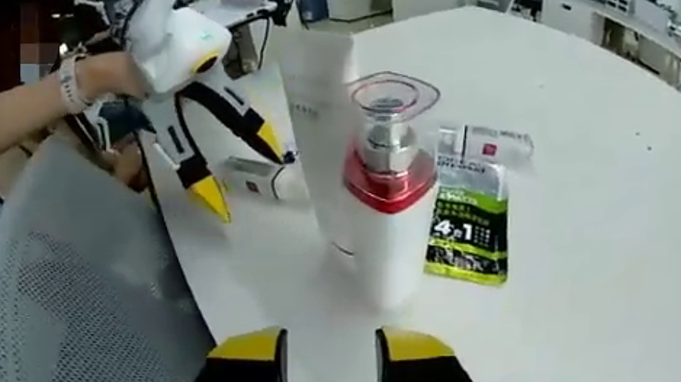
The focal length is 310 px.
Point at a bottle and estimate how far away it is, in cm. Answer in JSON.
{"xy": [391, 175], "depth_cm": 12.8}
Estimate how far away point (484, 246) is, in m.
0.237
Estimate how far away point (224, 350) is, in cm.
8.6
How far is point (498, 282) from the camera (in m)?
0.211
